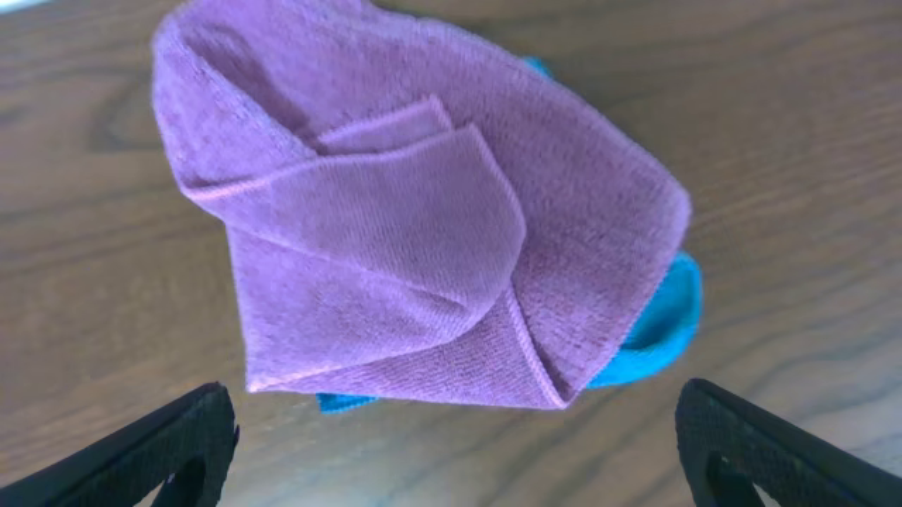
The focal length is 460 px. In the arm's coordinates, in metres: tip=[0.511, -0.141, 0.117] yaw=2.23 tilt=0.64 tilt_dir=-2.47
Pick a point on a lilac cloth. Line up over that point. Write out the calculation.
Lilac cloth: at (455, 220)
Spot straight below the gripper: (450, 386)
Error right in the image ≈ 0.002 m
Error up in the image ≈ 0.067 m
Image right, in the arm's axes = (cos(yaw), sin(yaw)) = (cos(2.23), sin(2.23)) = (-0.612, 0.790)
Image up, in the arm's axes = (-sin(yaw), cos(yaw)) = (-0.790, -0.612)
Move = error right × image right + error up × image up = 0.002 × (-0.612, 0.790) + 0.067 × (-0.790, -0.612) = (-0.054, -0.039) m
Target = tip + move = (0.511, -0.141) + (-0.054, -0.039) = (0.457, -0.180) m
Length of the move = √((-0.054)² + (-0.039)²) = 0.067 m
Lined up already (within 0.02 m)? 0.067 ≥ 0.02, so no
